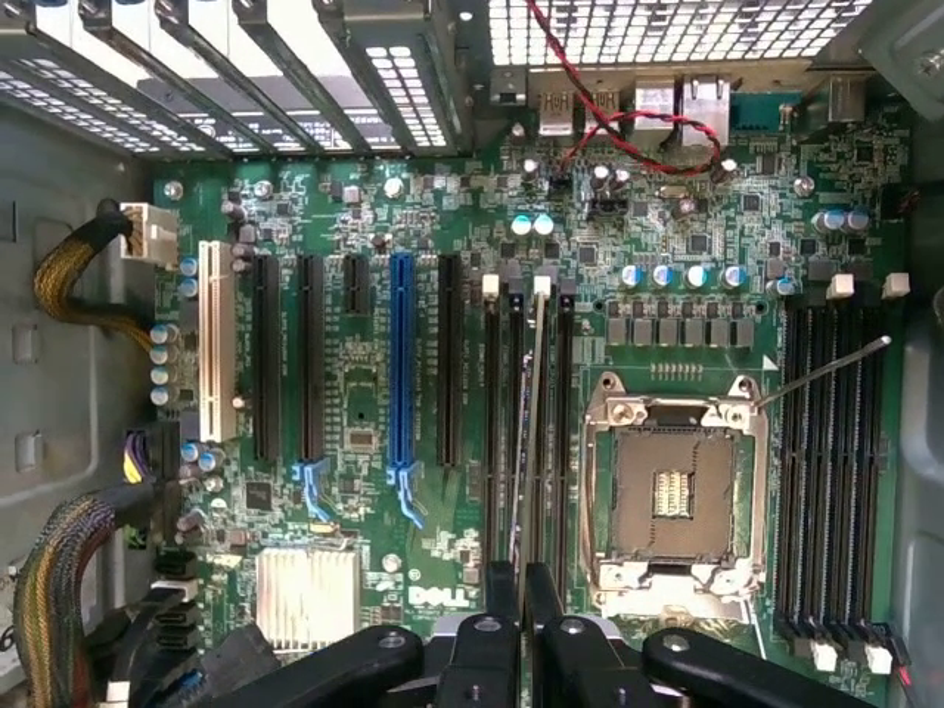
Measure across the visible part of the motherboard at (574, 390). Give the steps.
Real span ≈ 31.8 cm
Opposite edges: (153, 375), (896, 403)
Span in pixels = sqrt((896 - 153)^2 + (403 - 375)^2) = 744 px
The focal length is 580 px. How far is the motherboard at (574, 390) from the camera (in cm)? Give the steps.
Distance from the camera = focal length * real span / span in pixels = 580 * 31.8 / 744 = 24.8 cm
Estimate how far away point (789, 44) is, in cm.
19.2
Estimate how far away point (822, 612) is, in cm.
24.3
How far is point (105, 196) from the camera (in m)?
0.24
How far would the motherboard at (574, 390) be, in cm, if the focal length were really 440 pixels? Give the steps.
Distance from the camera = focal length * real span / span in pixels = 440 * 31.8 / 744 = 18.8 cm
